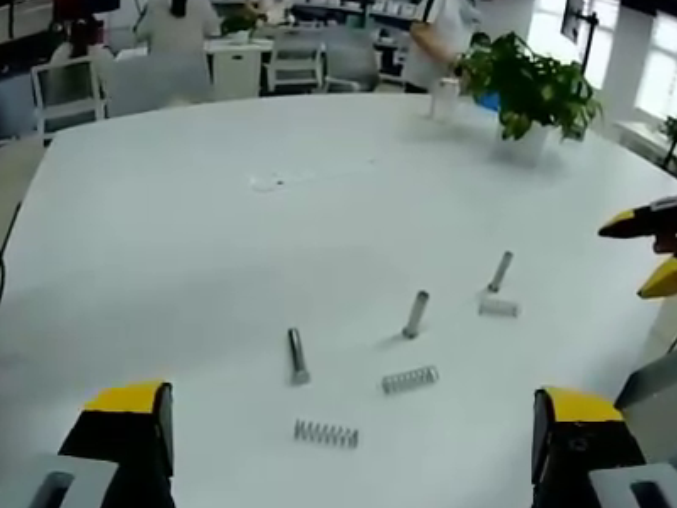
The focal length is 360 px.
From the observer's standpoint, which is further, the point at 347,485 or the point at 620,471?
the point at 347,485

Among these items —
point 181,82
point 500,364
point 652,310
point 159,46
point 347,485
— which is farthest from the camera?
point 159,46

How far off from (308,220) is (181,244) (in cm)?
18.6

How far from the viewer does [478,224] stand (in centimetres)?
56.5

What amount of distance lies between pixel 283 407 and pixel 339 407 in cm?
4.8

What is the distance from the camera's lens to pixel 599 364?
333 mm

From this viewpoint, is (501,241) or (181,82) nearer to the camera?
(501,241)

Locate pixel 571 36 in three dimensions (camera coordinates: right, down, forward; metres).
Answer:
(1.433, -1.329, 1.566)

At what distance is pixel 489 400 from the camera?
30.4cm

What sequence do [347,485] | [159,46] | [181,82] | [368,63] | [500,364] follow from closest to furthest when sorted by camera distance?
[347,485] → [500,364] → [181,82] → [159,46] → [368,63]

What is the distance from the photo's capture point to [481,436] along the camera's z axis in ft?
0.897

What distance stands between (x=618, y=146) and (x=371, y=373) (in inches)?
74.82

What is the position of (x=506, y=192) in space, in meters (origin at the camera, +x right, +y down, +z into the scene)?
(0.354, -0.127, 0.689)

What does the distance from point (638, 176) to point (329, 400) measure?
1431 mm

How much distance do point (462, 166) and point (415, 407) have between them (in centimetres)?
61.4

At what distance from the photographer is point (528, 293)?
0.432 m

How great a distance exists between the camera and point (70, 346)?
0.957ft

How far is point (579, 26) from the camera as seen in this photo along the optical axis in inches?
62.34

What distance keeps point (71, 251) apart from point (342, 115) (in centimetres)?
81.1

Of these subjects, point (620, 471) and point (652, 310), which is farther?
point (652, 310)

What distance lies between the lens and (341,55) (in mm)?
2162

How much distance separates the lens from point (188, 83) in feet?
3.871

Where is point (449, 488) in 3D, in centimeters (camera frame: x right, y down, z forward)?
(8.5, 19.1, 23.4)
